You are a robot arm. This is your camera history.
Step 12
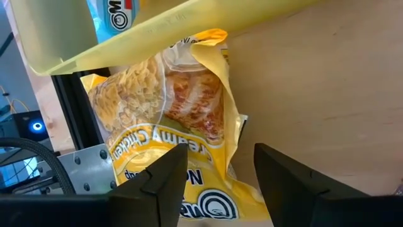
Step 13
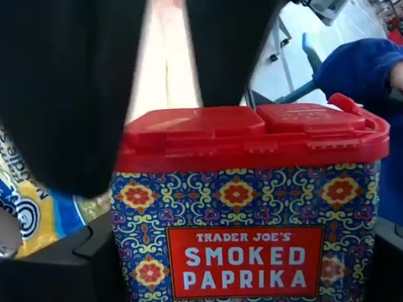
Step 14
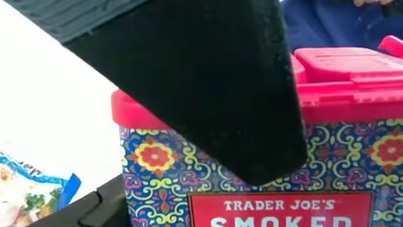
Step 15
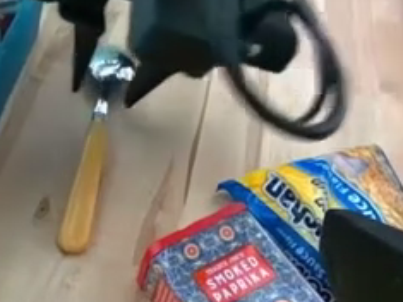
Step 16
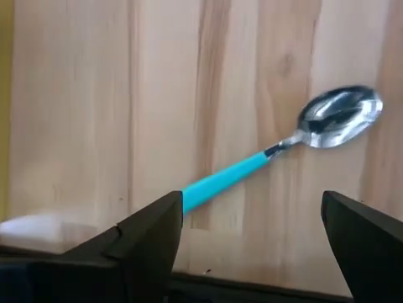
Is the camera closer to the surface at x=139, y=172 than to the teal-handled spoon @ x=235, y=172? nope
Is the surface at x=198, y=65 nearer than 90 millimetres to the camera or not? nope
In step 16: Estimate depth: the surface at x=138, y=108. Estimated at 229 millimetres.
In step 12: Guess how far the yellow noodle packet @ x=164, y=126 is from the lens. I'd say 106 millimetres.
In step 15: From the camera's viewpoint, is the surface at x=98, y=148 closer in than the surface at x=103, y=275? nope
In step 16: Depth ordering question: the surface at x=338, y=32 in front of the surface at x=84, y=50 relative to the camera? yep
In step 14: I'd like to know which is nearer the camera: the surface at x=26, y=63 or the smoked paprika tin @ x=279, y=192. The smoked paprika tin @ x=279, y=192, it seems.
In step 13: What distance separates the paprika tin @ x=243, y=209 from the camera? Somewhere near 59 millimetres.
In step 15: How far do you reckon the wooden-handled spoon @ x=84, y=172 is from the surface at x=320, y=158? Roughly 147 millimetres.
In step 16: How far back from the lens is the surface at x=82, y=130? Maybe 245 millimetres.
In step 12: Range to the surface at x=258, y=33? Close to 118 millimetres.
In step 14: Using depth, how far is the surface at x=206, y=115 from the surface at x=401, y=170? About 37 millimetres, straight-line.
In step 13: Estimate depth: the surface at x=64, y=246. 63 millimetres, roughly.
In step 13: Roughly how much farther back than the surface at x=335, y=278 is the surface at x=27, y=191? Roughly 104 millimetres.
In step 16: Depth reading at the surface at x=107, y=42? It's roughly 226 millimetres from the lens.
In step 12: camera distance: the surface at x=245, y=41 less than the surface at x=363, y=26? nope
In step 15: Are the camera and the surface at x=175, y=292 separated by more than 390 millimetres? nope
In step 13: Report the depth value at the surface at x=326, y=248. The depth is 61 millimetres.
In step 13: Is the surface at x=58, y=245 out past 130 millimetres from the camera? nope
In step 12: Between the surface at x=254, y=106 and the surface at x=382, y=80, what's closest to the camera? The surface at x=382, y=80 is closer.
